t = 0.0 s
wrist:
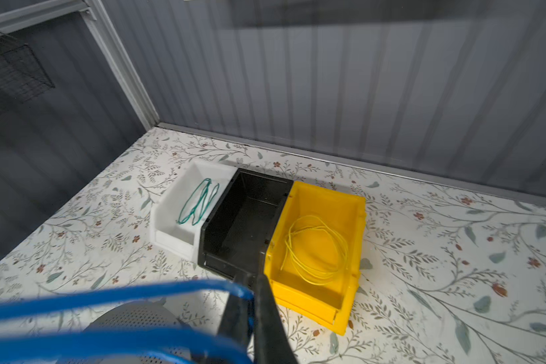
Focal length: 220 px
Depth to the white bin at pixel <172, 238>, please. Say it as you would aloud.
forty-two centimetres
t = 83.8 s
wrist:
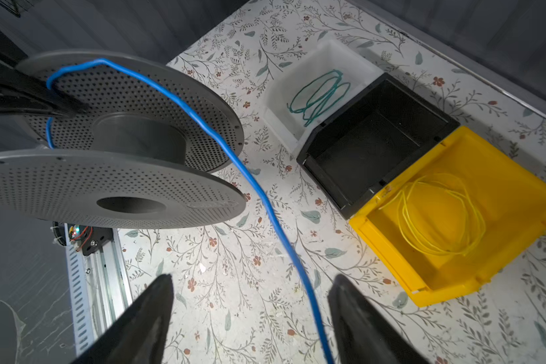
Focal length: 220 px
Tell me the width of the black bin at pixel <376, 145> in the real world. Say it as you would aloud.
twelve centimetres
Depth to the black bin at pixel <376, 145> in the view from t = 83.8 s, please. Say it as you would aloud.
thirty-eight centimetres
